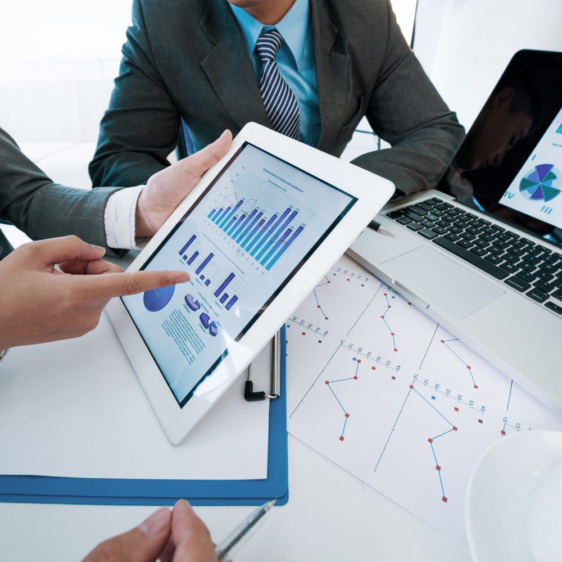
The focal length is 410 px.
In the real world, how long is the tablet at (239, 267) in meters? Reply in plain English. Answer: 0.239 m, roughly.
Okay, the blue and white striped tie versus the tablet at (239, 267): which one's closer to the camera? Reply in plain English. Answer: It's the tablet.
